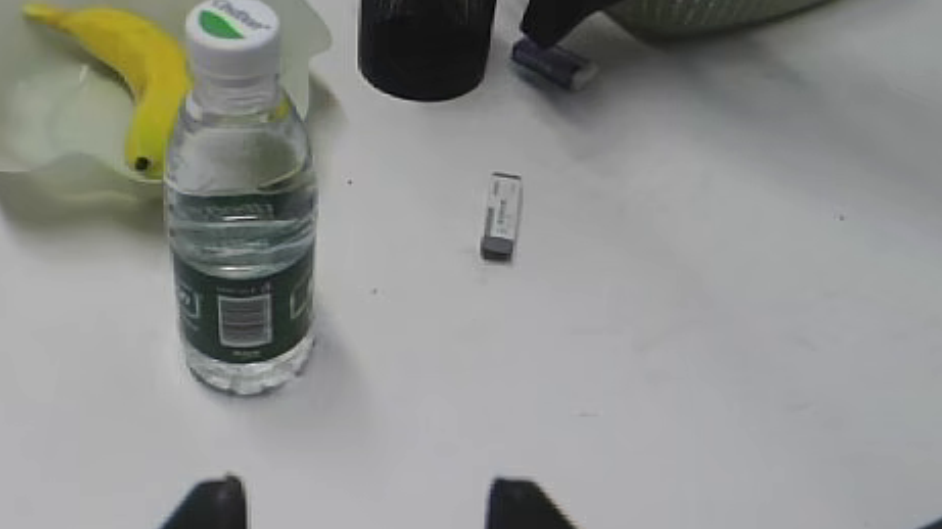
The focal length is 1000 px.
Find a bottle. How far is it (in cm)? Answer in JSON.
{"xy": [240, 166], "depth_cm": 34.7}
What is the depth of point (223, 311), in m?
0.387
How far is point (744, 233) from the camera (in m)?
0.512
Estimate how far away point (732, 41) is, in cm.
63.1
